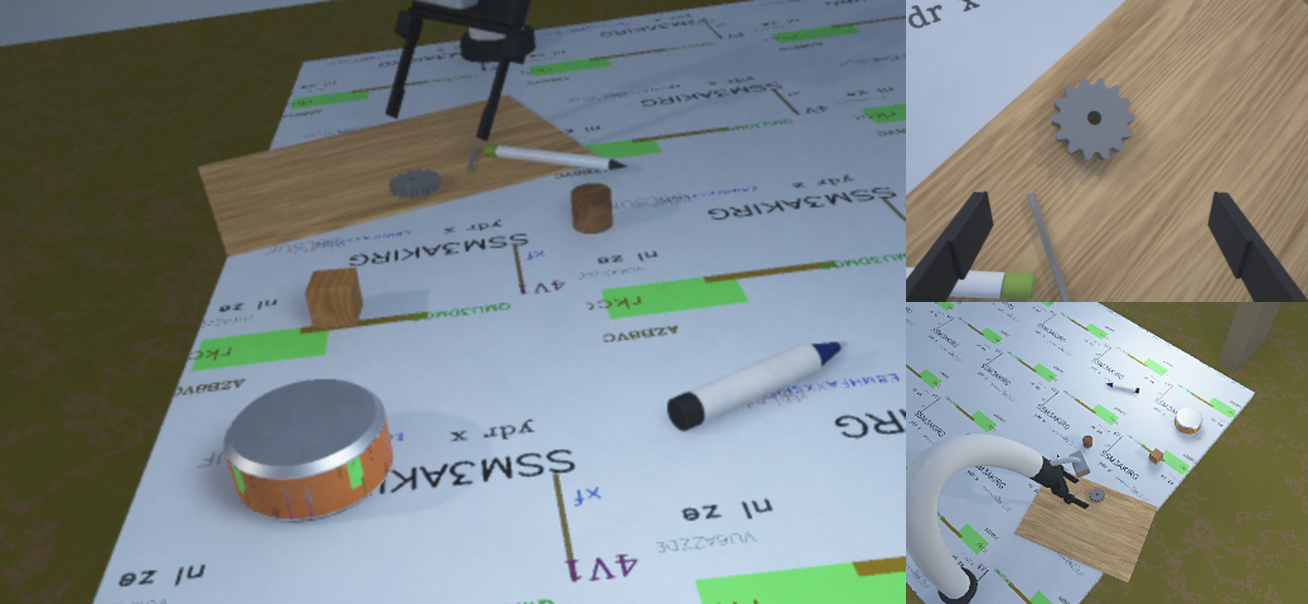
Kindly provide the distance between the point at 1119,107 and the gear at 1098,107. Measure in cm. 1.1
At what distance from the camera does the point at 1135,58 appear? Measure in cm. 16.3
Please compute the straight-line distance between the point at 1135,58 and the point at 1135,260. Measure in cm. 11.2
